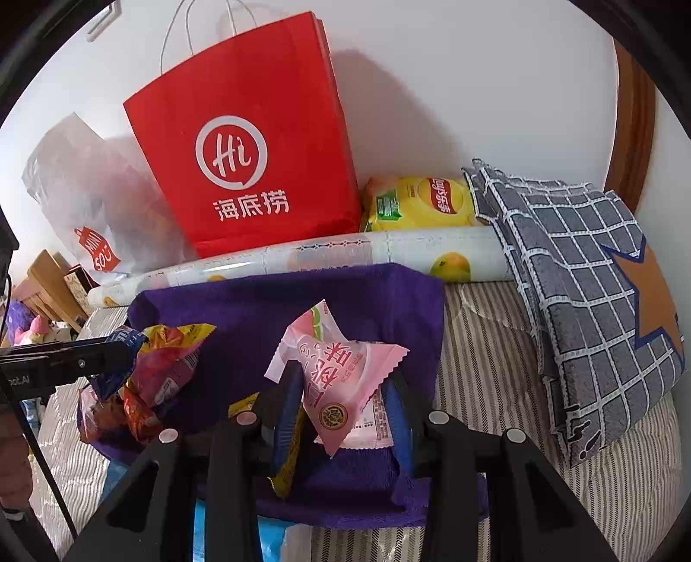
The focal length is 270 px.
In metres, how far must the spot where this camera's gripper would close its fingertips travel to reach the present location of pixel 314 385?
0.019

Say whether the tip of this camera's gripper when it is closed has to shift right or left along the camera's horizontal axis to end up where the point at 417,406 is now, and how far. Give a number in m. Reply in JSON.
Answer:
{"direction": "right", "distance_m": 0.025}

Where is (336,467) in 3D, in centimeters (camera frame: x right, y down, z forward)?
(-0.4, 11.3, 15.5)

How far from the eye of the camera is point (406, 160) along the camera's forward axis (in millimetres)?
317

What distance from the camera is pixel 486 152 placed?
28.8 centimetres

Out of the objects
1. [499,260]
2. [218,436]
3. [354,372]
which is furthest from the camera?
[499,260]

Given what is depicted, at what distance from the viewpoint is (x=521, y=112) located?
22.8 centimetres

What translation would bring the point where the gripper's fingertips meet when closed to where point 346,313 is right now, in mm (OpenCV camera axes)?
(3, -25, 116)

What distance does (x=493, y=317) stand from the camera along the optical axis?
22.7 cm

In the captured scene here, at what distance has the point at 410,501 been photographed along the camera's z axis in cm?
10.9

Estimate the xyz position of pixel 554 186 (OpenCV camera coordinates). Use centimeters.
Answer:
(28.0, -15.0, 24.2)

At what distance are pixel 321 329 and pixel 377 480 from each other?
106 millimetres

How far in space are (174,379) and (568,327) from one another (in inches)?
12.42

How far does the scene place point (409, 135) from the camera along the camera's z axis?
0.952 feet

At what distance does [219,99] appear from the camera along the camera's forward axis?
0.558 feet

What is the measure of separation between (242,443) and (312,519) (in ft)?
0.300

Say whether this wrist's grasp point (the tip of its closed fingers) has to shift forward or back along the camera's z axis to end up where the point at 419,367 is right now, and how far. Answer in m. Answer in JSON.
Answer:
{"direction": "forward", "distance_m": 0.044}

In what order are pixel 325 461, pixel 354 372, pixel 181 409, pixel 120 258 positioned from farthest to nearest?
pixel 120 258 → pixel 181 409 → pixel 325 461 → pixel 354 372

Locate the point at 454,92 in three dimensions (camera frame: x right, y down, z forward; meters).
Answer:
(0.141, -0.260, 0.233)

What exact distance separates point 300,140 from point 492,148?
267 mm

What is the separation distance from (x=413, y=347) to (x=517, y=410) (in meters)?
0.104

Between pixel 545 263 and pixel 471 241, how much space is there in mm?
84

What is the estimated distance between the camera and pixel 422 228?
0.838 ft

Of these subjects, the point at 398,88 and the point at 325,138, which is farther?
the point at 398,88

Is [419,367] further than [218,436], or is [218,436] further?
[419,367]

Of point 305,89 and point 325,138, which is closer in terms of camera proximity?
point 305,89

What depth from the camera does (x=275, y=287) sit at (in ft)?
0.854
